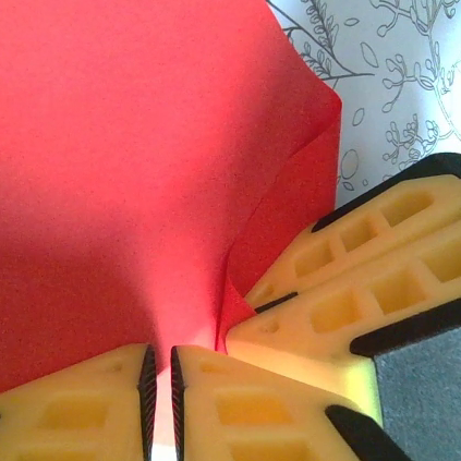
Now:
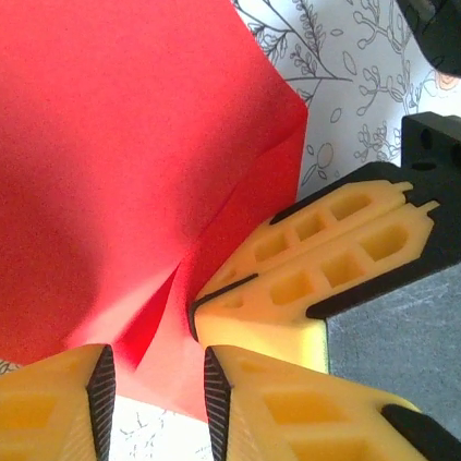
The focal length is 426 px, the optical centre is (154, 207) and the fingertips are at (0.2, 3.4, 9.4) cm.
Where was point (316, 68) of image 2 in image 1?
[331, 66]
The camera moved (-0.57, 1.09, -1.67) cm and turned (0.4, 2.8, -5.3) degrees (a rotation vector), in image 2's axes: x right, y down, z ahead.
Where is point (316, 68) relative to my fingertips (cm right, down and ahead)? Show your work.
Same point in image 1: (331, 66)
Lens distortion: small
With the camera's turn undone = (331, 66) rotated by (-0.4, -2.8, 5.3) degrees = (318, 88)
Parallax in y = 88 - 68 = 20 px
Pixels from centre = 88 - 207 = -119 px
Depth = (focal length × move down - pixels from centre × move ahead) / parallax = (426 × 1.09 - (-119) × (-1.67)) / 20 = (464.34 - 198.73) / 20 = 265.61 / 20 = 13.3 cm
Right of the camera = (x - centre x) × depth / focal length = (316 - 154) × 13.3 / 426 = 5.1 cm
Down from the camera = (y - centre y) × depth / focal length = (68 - 207) × 13.3 / 426 = -4.3 cm
From the fingertips = (right, down, depth) - fingertips = (5.1, -4.3, 13.3) - (0.2, 3.4, 9.4) = (4.9, -7.7, 3.9) cm
Is that point where the fingertips would close? no
